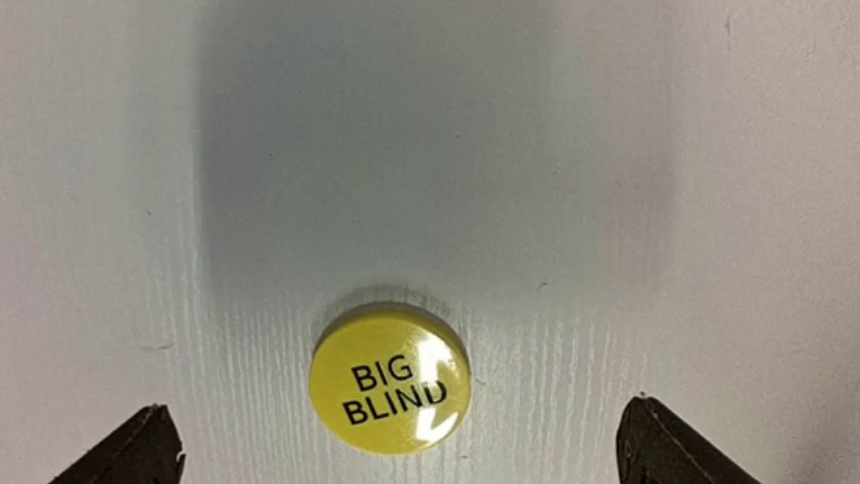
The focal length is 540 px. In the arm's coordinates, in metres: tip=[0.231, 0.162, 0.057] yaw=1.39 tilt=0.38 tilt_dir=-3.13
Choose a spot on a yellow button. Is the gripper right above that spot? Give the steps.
Yellow button: pixel (390, 370)
Where the gripper would land: (410, 330)
Error right in the image ≈ -0.006 m
Error up in the image ≈ -0.013 m
Image right, in the arm's axes = (cos(yaw), sin(yaw)) = (cos(1.39), sin(1.39)) = (0.180, 0.984)
Image up, in the arm's axes = (-sin(yaw), cos(yaw)) = (-0.984, 0.180)
Move = error right * image right + error up * image up = -0.006 * (0.180, 0.984) + (-0.013) * (-0.984, 0.180) = (0.012, -0.008) m
New position = tip + move = (0.231, 0.162) + (0.012, -0.008) = (0.243, 0.154) m
Distance to move = sqrt(0.012^2 + (-0.008)^2) = 0.014 m
Lined up (within 0.02 m)? 0.014 < 0.02, so yes
